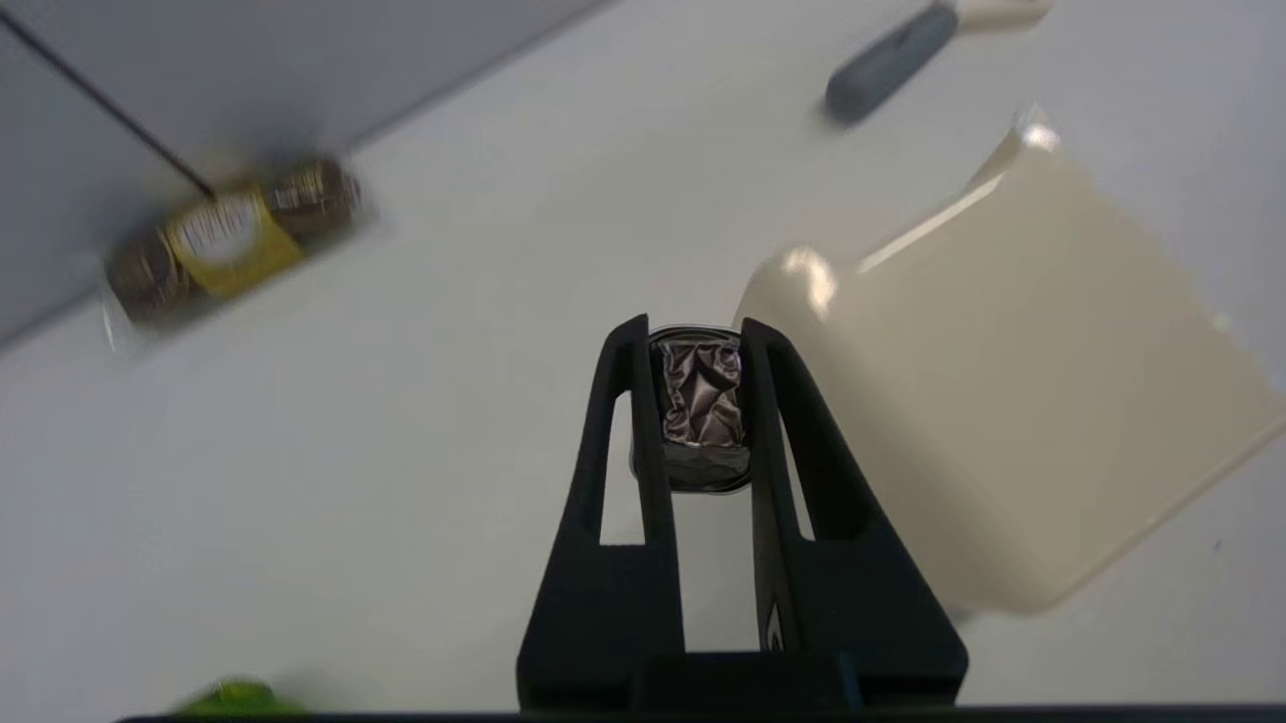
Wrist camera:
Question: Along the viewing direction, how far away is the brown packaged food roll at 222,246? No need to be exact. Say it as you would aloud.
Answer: Two hundred eighty-six millimetres

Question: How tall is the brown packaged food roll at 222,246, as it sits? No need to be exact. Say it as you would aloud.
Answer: Thirty-three millimetres

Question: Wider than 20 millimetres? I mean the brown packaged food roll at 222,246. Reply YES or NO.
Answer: YES

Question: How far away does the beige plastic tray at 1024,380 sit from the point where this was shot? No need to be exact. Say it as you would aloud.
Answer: One hundred eighty-five millimetres

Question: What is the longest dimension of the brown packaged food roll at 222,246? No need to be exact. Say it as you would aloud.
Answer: One hundred fifteen millimetres

